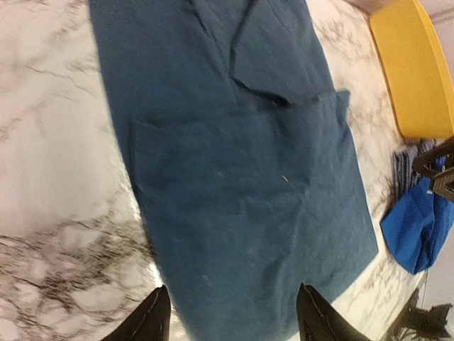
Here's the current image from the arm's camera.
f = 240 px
Q: For alignment with the cloth at pixel 416,226, would you move the gripper left or right?
A: Right
Q: To aim straight at the dark denim-blue garment at pixel 228,110, how far up or down in the end effector's frame should the gripper travel?
A: 54mm up
Q: What's the z-distance of the cloth at pixel 416,226 from the camera?
A: Approx. 328mm
Q: Along the direction of approach, how far does the dark denim-blue garment at pixel 228,110 lie ahead of the tips?
A: Approx. 143mm
Q: how far left-right is the dark denim-blue garment at pixel 228,110 relative to the hand
A: 4mm to the left
